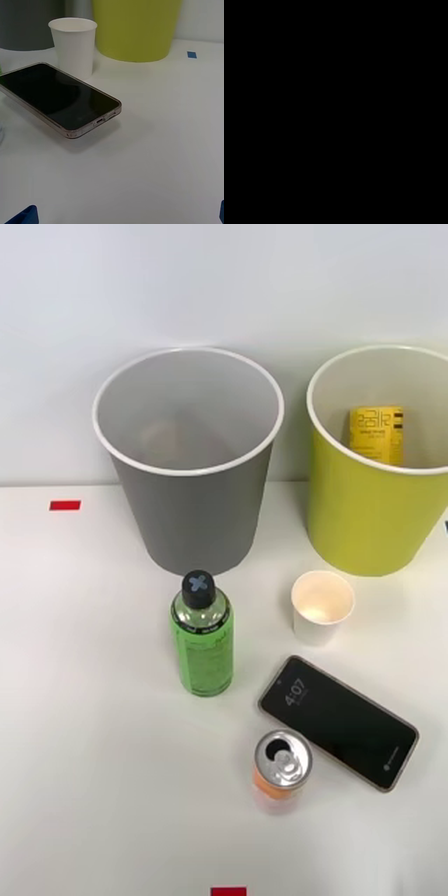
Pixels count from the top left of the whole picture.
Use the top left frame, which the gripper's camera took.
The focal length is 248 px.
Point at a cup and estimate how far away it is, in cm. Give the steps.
Location: (72, 44)
Edges: (54, 47), (94, 49)
Size in pixels = sqrt((94 - 54)^2 + (49 - 47)^2) = 40 px
Real size ≈ 6.0 cm
Depth = focal length * real size / size in pixels = 248 * 6.0 / 40 = 37.2 cm
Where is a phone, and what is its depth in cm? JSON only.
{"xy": [58, 97], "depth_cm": 28.8}
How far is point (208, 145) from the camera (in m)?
0.297
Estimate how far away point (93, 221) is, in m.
0.208
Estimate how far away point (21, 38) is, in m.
0.476
